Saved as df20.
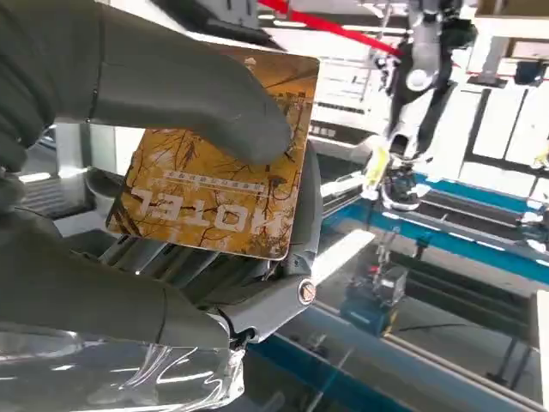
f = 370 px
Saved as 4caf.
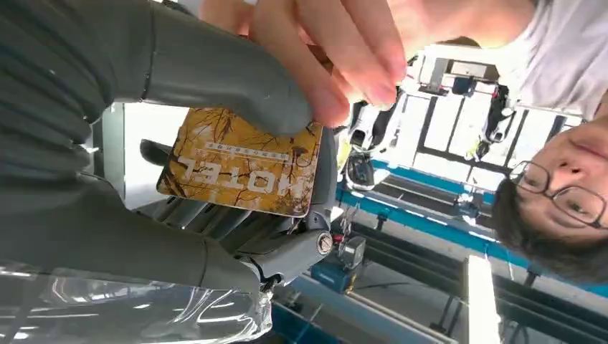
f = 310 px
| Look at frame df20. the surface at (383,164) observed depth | 1.86 metres |
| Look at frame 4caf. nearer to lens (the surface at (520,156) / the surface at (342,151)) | the surface at (342,151) |
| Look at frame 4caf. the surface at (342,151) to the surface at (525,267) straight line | 3.28 metres |
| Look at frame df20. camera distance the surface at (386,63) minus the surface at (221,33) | 4.65 metres |
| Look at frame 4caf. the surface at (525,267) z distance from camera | 3.73 metres |
